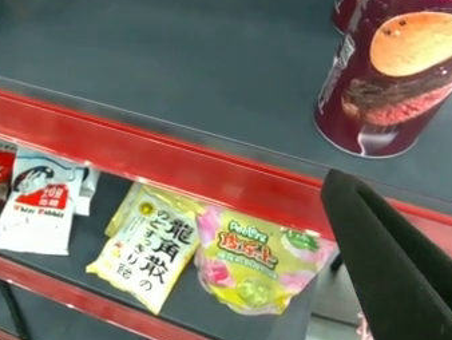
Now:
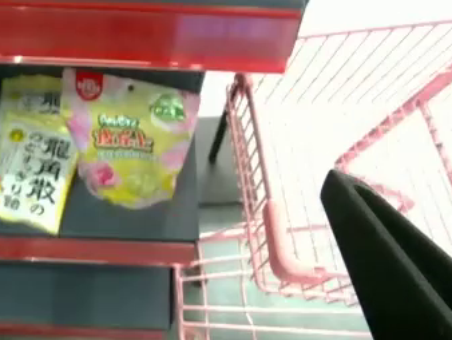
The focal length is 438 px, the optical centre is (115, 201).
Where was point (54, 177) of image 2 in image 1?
[169, 258]
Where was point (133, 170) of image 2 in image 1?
[249, 279]
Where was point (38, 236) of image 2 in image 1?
[138, 309]
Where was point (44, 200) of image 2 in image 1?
[155, 277]
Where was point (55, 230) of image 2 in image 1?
[157, 310]
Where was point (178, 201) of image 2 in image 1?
[286, 322]
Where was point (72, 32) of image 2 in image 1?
[233, 184]
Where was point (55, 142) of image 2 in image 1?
[180, 225]
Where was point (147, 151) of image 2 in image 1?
[269, 267]
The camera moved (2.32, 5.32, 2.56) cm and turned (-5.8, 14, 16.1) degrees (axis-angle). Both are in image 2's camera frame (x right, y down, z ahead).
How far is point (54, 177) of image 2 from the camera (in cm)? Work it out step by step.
Match in image 1: (169, 258)
Lens distortion: small
Without the rotation = (169, 258) rotated by (5.8, -14, -16.1) degrees = (70, 212)
Parallax in y = 212 - 177 = 35 px
Pixels from centre = 212 - 201 = 11 px
Depth = (focal length × move down - pixels from centre × move ahead) / parallax = (438 × 5.32 - 11 × 2.56) / 35 = (2330.16 - 28.16) / 35 = 2302 / 35 = 65.8 cm
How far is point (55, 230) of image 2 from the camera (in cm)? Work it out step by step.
Match in image 1: (157, 310)
Lens distortion: small
Without the rotation = (157, 310) rotated by (5.8, -14, -16.1) degrees = (73, 264)
Parallax in y = 264 - 230 = 34 px
Pixels from centre = 264 - 201 = 63 px
Depth = (focal length × move down - pixels from centre × move ahead) / parallax = (438 × 5.32 - 63 × 2.56) / 34 = (2330.16 - 161.28) / 34 = 2168.88 / 34 = 63.8 cm
